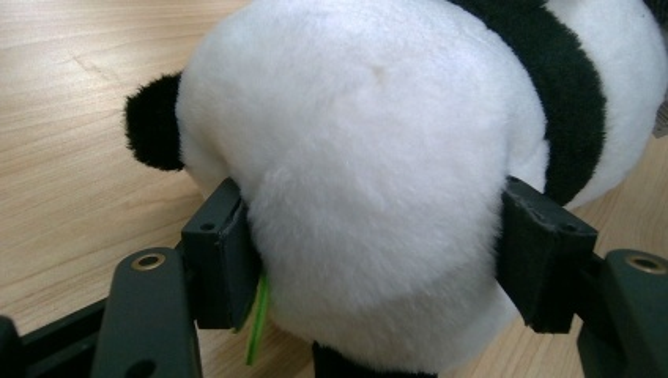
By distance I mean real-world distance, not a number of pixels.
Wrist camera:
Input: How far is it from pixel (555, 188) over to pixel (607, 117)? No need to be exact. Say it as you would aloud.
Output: three centimetres
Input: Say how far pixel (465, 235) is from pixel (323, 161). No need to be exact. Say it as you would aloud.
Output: four centimetres
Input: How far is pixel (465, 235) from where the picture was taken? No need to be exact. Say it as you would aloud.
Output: eight centimetres
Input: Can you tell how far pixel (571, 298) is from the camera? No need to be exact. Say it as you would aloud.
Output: seven centimetres
